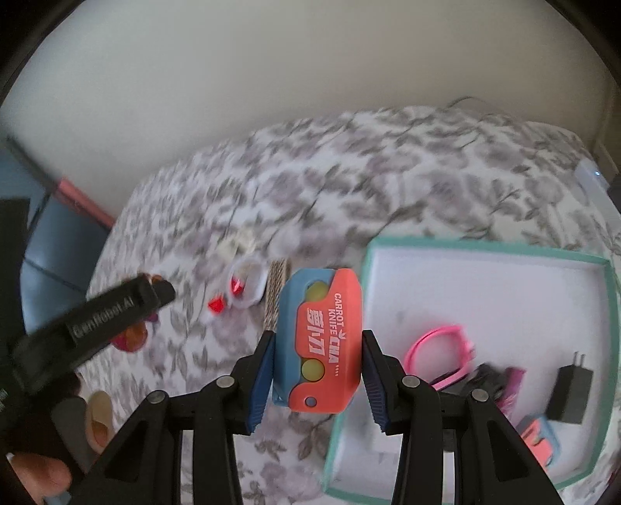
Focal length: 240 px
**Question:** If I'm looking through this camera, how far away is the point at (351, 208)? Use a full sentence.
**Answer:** Relative to the camera, the point at (351, 208) sits at a depth of 27.0 cm.

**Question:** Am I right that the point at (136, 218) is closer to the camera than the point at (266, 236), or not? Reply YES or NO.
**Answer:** NO

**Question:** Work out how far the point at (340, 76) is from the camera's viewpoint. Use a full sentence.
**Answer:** From the viewpoint of this photo, the point at (340, 76) is 31.9 cm away.

